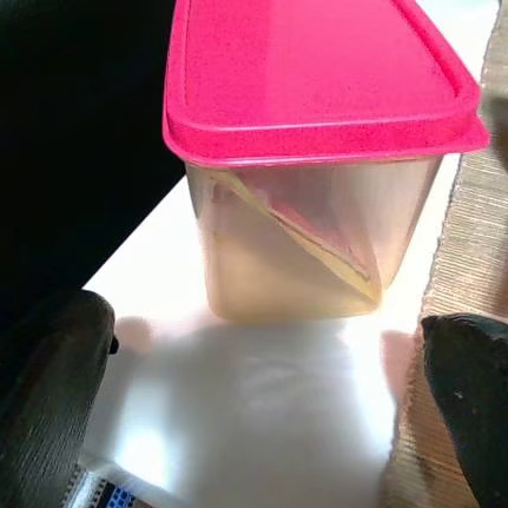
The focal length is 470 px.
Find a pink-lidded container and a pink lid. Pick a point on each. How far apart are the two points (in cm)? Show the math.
Pink-lidded container: pixel (315, 112), depth: about 9.2 cm
Pink lid: pixel (276, 81), depth: about 10.0 cm
Difference across the image: about 1.2 cm
Depth difference = 10.0 - 9.2 = 0.8 cm
Straight-line distance = sqrt(difference across the image^2 + depth difference^2) = sqrt(1.2^2 + 0.8^2) = 1.4 cm
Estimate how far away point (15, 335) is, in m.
0.074
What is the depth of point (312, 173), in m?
0.104
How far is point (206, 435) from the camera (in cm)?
11.5
